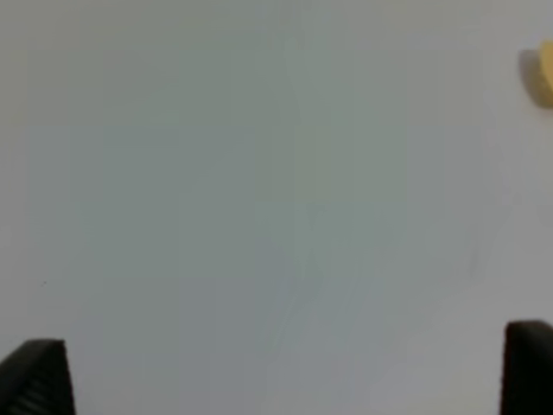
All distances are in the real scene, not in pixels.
A straight line from the spot at (527, 202) to the spot at (71, 310) would be 10 inches long.
The actual distance between the spot at (287, 344) and the spot at (241, 363) is close to 1 inch.
The spot at (379, 202) lies at roughly 16 inches from the camera.
The spot at (527, 202) appears at a camera distance of 16 inches.
The spot at (96, 68) is farther from the camera than the spot at (241, 363) by 4 inches.
The distance between the lens and the spot at (71, 310) is 14 inches.
The spot at (287, 344) has a depth from the camera of 14 inches.
